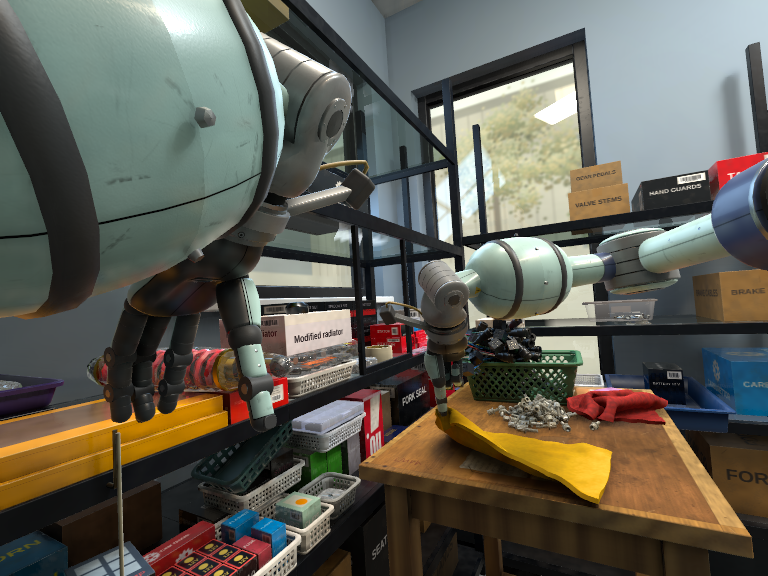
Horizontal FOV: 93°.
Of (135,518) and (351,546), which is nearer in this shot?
(135,518)

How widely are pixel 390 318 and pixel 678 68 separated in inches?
68.62

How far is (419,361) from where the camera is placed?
36.74 inches

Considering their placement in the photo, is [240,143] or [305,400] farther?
[305,400]

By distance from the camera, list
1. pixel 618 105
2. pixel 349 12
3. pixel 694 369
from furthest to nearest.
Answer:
pixel 349 12 → pixel 618 105 → pixel 694 369

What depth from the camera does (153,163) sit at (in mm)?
95

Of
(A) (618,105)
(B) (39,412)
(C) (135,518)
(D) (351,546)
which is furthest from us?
(A) (618,105)

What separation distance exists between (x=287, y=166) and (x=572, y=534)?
545mm

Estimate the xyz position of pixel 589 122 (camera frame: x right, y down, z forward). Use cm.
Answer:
(93.7, -75.5, 167.5)

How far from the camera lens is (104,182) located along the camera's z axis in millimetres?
88

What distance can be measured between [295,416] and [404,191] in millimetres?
1574

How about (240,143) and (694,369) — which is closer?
(240,143)

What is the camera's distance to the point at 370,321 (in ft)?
3.537

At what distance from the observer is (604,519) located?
419mm

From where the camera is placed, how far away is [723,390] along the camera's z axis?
3.697 feet

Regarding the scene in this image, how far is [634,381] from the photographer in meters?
1.331

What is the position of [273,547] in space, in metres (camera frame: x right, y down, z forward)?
(-0.148, 0.347, 0.491)

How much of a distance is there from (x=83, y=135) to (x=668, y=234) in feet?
1.923

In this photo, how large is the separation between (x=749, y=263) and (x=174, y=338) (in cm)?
53.3

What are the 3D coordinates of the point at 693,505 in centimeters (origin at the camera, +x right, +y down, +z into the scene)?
(35.1, 24.6, 41.6)

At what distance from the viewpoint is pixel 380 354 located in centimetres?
81.1

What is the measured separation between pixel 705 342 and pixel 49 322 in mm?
1996

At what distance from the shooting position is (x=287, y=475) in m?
0.641
